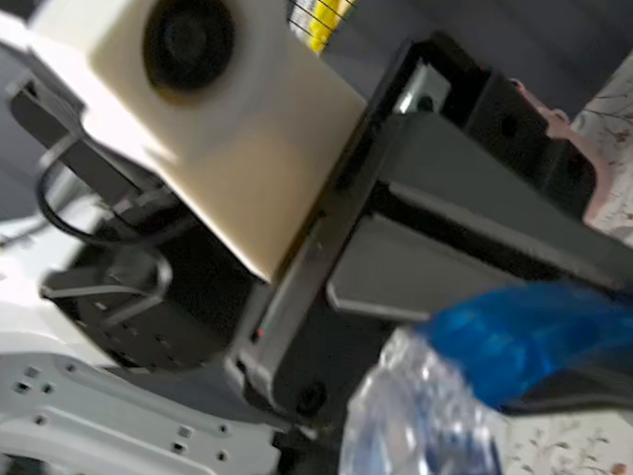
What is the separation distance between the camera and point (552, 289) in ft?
0.32

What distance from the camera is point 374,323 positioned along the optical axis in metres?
0.14

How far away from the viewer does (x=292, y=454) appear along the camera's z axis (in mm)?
486

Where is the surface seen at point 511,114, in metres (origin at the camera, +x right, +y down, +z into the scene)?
(0.049, -0.029, 0.151)

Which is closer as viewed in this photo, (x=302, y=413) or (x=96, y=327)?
(x=302, y=413)

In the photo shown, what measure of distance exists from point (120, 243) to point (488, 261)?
6.96 inches

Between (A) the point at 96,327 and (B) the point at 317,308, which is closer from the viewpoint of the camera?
(B) the point at 317,308

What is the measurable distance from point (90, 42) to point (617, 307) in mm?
87

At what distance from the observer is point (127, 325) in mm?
270

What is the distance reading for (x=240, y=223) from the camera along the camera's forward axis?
0.15m

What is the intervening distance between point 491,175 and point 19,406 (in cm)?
39.5

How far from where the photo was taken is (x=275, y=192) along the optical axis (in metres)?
0.15

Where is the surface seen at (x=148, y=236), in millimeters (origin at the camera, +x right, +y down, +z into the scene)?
(-62, -2, 258)

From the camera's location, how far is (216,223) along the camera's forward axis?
0.14 metres

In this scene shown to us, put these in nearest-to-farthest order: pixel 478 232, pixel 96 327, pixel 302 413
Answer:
pixel 478 232
pixel 302 413
pixel 96 327

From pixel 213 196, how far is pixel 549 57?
24.90 inches

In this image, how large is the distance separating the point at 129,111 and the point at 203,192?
34mm

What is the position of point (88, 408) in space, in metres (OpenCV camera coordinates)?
(-0.143, 0.100, 0.456)

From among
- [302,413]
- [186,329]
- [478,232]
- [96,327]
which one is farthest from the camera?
[96,327]

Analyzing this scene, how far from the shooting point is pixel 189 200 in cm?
13.6

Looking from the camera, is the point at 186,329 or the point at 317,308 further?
the point at 186,329

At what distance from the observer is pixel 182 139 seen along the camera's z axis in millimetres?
112
